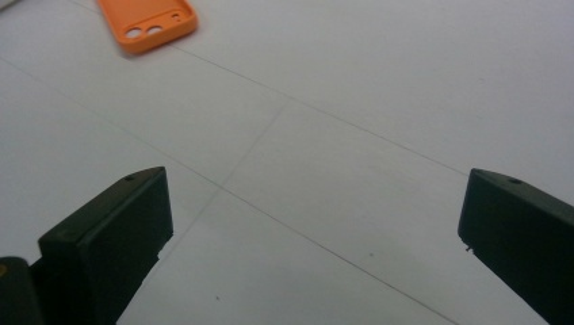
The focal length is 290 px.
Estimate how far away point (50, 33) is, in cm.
28.7
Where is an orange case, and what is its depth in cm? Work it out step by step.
Location: (148, 23)
Edges: (110, 27), (195, 27)
Size in the image = 195 − 110 = 85 px
Actual size ≈ 8.4 cm
Distance from the camera = focal length × actual size ÷ size in the image = 290 × 8.4 ÷ 85 = 28.7 cm
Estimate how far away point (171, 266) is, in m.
0.176
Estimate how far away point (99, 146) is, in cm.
22.0
